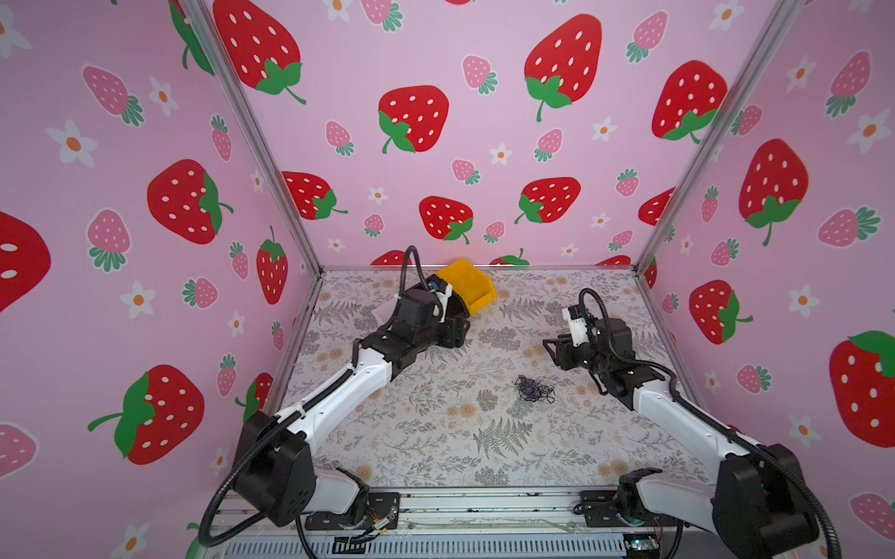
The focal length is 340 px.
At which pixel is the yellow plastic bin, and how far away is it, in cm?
(478, 289), 110.4 cm
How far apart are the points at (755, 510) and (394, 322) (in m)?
0.568
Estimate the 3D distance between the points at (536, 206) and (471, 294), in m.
0.352
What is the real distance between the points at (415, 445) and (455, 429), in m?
0.106
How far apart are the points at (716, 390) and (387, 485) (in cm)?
88.7
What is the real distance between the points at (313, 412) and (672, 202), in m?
1.133
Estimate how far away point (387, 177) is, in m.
1.007
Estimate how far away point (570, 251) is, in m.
1.228
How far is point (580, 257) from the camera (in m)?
1.251
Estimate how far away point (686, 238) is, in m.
1.024
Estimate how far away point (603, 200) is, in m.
1.071
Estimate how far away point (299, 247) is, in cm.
115.8
